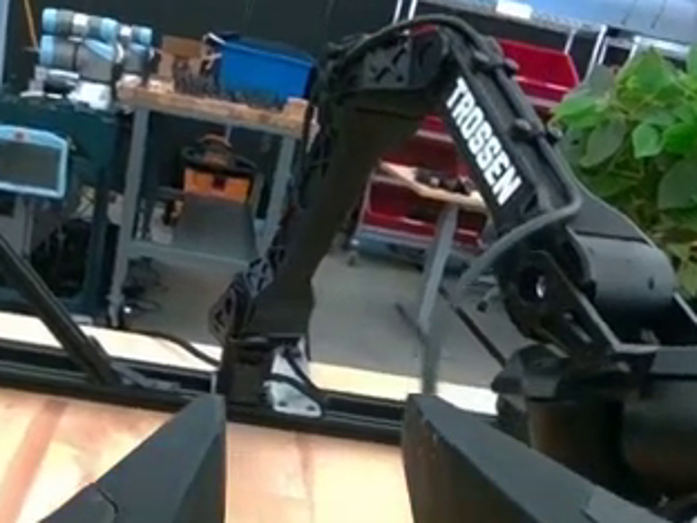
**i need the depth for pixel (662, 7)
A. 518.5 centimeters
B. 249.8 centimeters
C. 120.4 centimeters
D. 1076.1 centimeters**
A. 518.5 centimeters

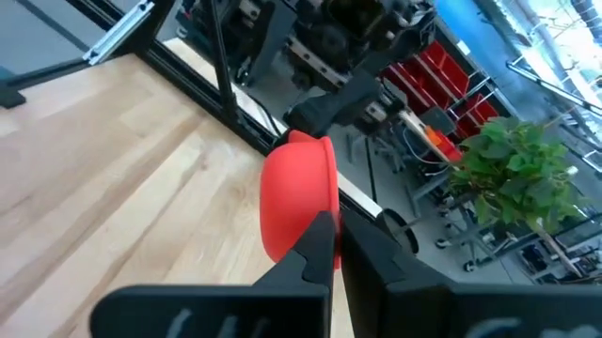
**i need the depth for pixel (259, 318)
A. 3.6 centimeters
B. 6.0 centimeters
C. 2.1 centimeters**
A. 3.6 centimeters

